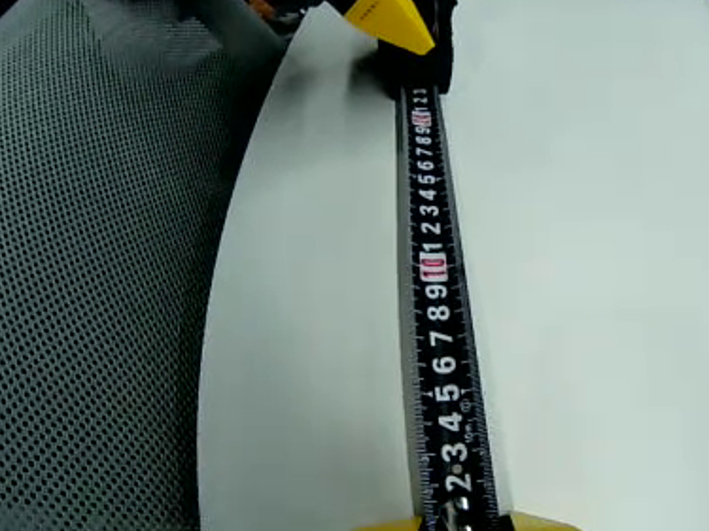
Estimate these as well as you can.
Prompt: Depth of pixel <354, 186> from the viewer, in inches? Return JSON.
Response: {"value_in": 8.1}

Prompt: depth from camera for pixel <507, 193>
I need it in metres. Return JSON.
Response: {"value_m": 0.180}

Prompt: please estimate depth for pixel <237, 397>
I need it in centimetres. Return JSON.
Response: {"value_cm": 16.0}

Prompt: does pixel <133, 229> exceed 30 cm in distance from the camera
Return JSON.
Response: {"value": false}

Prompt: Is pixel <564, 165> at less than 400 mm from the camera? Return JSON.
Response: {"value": true}

